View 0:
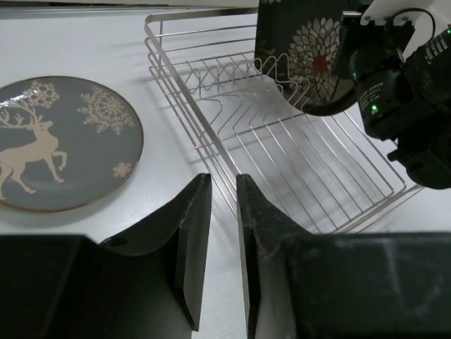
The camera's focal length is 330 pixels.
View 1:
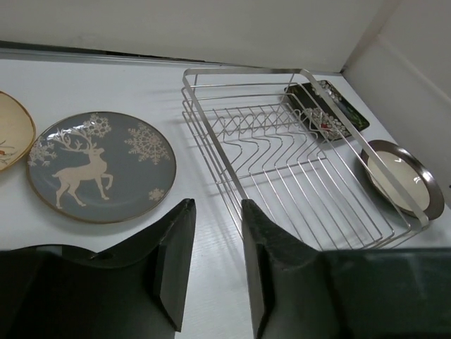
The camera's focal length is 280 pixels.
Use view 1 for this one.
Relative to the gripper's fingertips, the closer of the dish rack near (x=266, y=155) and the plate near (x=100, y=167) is the plate.
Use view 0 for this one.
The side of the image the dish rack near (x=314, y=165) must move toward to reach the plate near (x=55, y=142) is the left.
